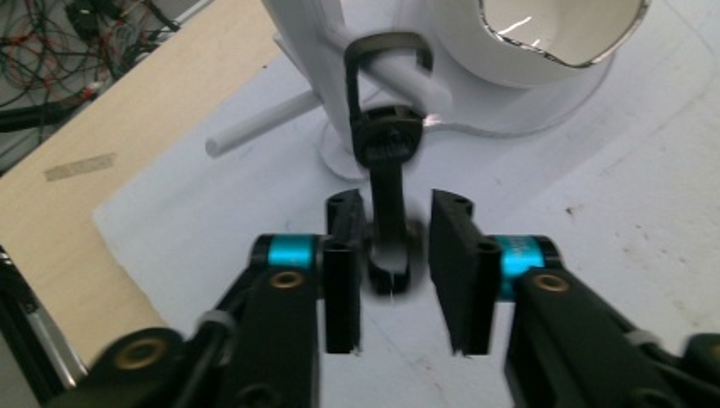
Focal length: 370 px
whats closer to the camera pixel (600,334) or pixel (624,148)
Reply in plain English.

Looking at pixel (600,334) and pixel (624,148), the camera sits closer to pixel (600,334).

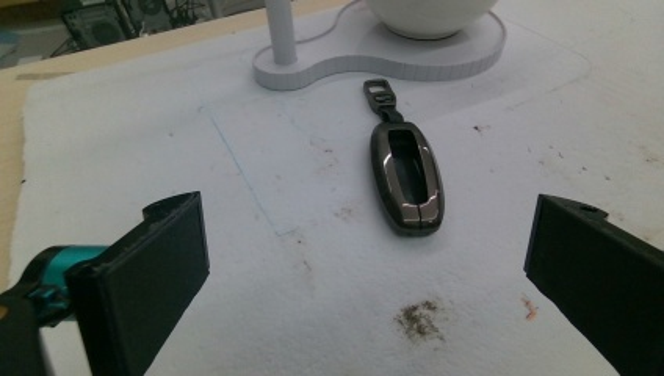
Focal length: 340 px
whats closer to the camera pixel (207,320) or pixel (575,248)
Reply in plain English.

Looking at pixel (207,320) and pixel (575,248), the camera sits closer to pixel (575,248).

